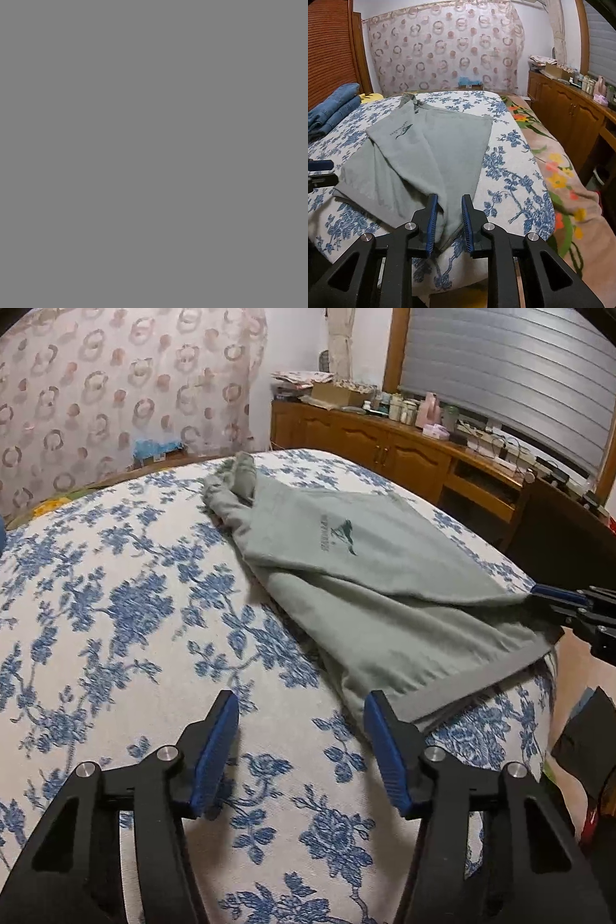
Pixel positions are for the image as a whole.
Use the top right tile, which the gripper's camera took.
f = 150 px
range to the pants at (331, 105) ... 32 centimeters
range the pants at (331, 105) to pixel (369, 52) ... 216 centimeters
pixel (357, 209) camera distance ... 14 centimeters
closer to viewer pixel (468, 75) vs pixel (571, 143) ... pixel (571, 143)
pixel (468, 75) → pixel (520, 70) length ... 75 centimeters
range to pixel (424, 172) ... 17 centimeters
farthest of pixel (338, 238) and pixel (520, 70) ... pixel (520, 70)
